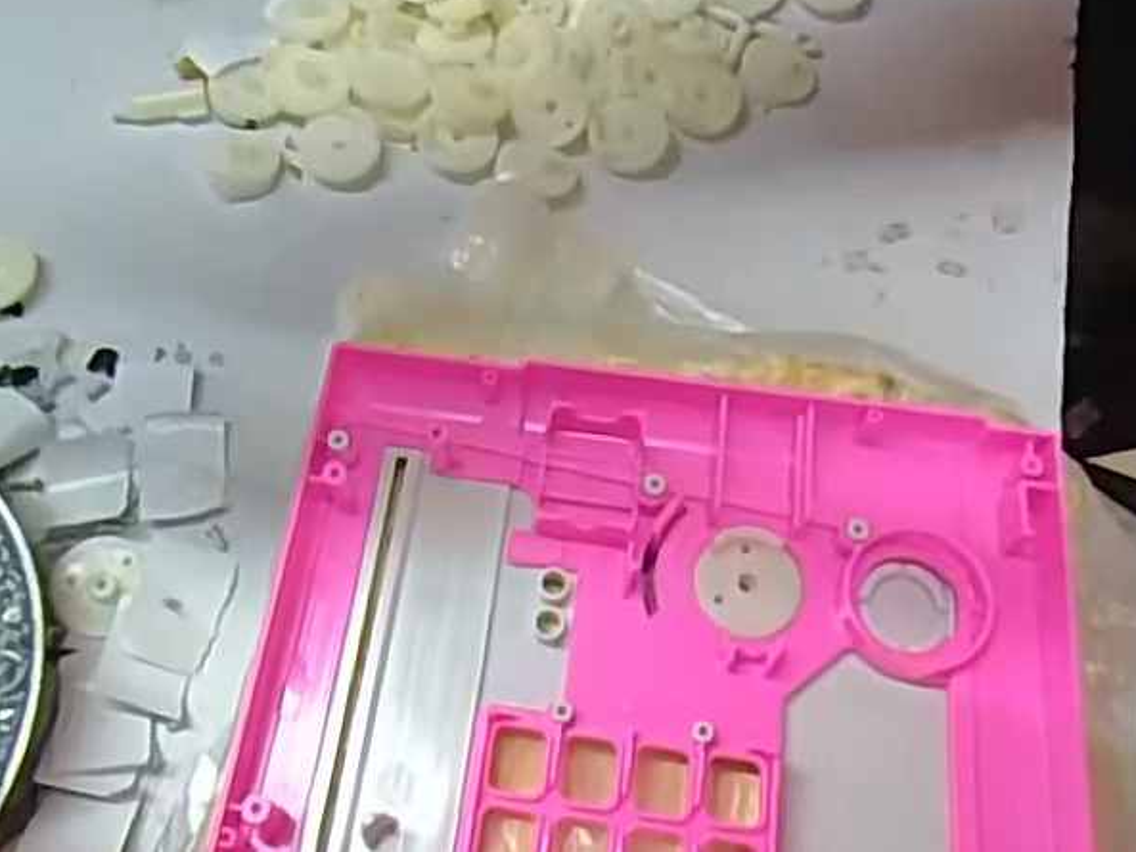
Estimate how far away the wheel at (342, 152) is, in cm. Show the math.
Edges: (299, 164), (381, 136)
Physical span: about 2.5 cm
Apparent span = sqrt((381 - 299)^2 + (164 - 136)^2) = 87 px
Focal length: about 1140 px
Distance = focal length * physical span / apparent span = 1140 * 2.5 / 87 = 32.8 cm
